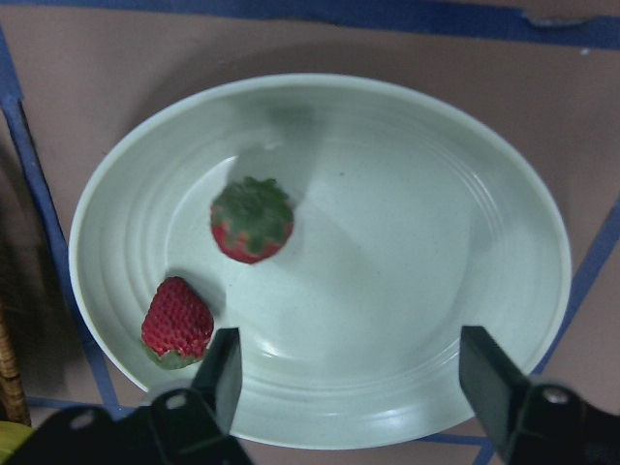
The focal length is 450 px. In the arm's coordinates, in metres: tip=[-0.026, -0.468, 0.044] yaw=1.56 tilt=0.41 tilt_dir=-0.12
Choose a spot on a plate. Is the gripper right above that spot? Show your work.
Plate: at (429, 232)
Going straight down, the gripper lands at: (350, 265)
Offset right in the picture ≈ 0.031 m
Offset up in the picture ≈ 0.018 m
Picture right, in the arm's axes = (cos(yaw), sin(yaw)) = (cos(1.56), sin(1.56)) = (0.011, 1.000)
Picture up, in the arm's axes = (-sin(yaw), cos(yaw)) = (-1.000, 0.011)
Move = offset right × picture right + offset up × picture up = 0.031 × (0.011, 1.000) + 0.018 × (-1.000, 0.011) = (-0.018, 0.031) m
New position = tip + move = (-0.026, -0.468) + (-0.018, 0.031) = (-0.044, -0.437) m
Length of the move = √((-0.018)² + 0.031²) = 0.036 m
Lined up (within 0.02 m)? 0.036 ≥ 0.02, so no
